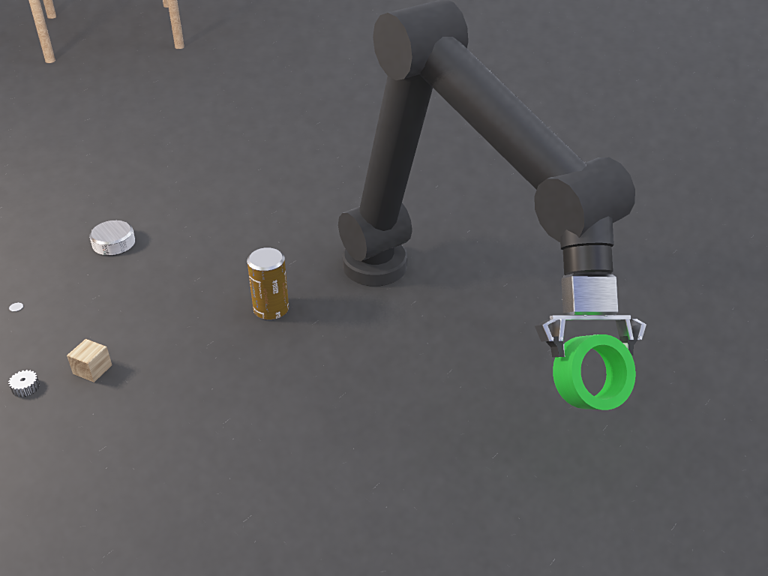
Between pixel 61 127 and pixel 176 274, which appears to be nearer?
pixel 176 274

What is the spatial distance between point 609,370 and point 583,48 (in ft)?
5.259

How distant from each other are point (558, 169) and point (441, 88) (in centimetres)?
21.1

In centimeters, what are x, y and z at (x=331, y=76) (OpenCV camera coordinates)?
(-15.3, -61.2, 228.2)

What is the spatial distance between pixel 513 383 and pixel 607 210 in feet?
1.181

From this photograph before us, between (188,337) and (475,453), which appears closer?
(475,453)

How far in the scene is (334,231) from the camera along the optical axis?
1.672m

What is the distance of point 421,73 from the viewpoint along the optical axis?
117.5 cm

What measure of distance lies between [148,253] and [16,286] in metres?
0.252

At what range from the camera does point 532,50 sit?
96.29 inches

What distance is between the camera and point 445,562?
1.065m

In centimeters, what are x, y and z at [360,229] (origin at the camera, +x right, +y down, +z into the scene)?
(-4.4, -10.9, 145.2)

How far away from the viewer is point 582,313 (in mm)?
1110

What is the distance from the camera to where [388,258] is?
1528 millimetres

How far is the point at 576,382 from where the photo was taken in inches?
42.58

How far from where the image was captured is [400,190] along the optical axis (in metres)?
1.394

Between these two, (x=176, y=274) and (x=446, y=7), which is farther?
(x=176, y=274)
